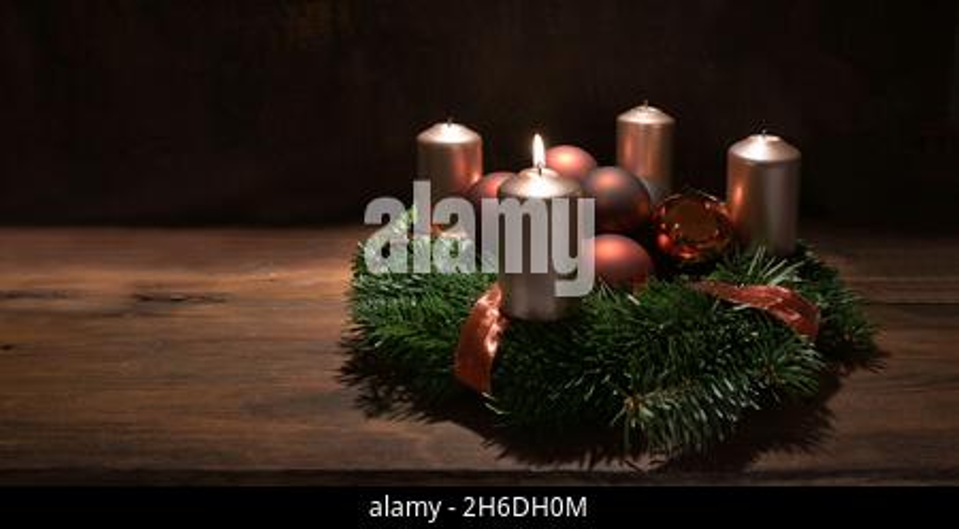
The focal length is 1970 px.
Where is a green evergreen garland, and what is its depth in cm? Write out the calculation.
Pixel: (619, 350)
Endpoints: (350, 342), (870, 350)
Apparent size = sqrt((870 - 350)^2 + (350 - 342)^2) = 520 px
True size: about 36.5 cm
Depth = focal length * true size / apparent size = 1970 * 36.5 / 520 = 138.3 cm
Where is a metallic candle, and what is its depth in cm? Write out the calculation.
Pixel: (544, 282)
Endpoints: (533, 318), (538, 135)
Apparent size = sqrt((538 - 533)^2 + (318 - 135)^2) = 183 px
True size: about 13.1 cm
Depth = focal length * true size / apparent size = 1970 * 13.1 / 183 = 141.0 cm
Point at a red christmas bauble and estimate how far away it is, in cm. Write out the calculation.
Pixel: (693, 227)
Endpoints: (657, 225), (732, 231)
Apparent size = sqrt((732 - 657)^2 + (231 - 225)^2) = 75 px
True size: about 5.8 cm
Depth = focal length * true size / apparent size = 1970 * 5.8 / 75 = 152.3 cm
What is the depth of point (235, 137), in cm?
193.0
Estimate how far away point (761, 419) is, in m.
1.392
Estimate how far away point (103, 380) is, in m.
1.471
